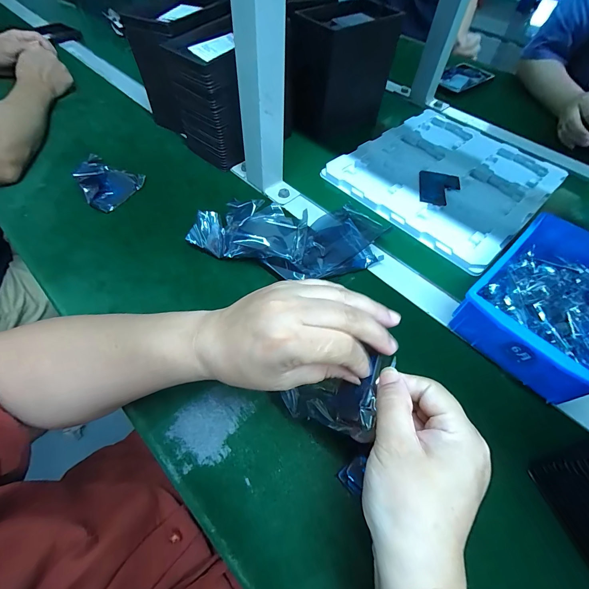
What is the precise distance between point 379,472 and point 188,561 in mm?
212

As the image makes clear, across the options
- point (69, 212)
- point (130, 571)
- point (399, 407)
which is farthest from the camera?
point (69, 212)

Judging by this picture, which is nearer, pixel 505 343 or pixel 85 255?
pixel 505 343

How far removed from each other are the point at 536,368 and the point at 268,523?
273 millimetres

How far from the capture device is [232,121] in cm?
43.1

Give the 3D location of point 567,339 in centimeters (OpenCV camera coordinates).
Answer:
(26.8, 4.4, 30.1)

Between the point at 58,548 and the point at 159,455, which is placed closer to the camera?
the point at 58,548

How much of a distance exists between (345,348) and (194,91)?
419 millimetres

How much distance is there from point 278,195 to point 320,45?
0.731ft

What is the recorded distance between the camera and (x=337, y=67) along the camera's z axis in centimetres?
46.8

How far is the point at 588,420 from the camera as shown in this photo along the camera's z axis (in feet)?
0.973

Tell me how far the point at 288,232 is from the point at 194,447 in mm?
254

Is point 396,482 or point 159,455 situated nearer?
point 396,482

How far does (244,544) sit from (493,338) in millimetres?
284

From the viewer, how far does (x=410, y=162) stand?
53.6 centimetres

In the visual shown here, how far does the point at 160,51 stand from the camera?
41.4 centimetres

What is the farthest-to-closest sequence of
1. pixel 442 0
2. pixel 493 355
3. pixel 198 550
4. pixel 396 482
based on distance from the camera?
pixel 442 0
pixel 493 355
pixel 198 550
pixel 396 482

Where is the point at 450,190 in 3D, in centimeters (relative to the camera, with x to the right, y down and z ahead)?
(24.1, -16.1, 47.2)

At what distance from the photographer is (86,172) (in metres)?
0.443

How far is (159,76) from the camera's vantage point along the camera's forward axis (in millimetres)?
468

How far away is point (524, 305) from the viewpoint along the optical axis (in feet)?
1.046

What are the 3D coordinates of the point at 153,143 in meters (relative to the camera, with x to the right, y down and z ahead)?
(-0.239, -0.257, 0.522)

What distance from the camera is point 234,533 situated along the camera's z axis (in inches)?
9.02
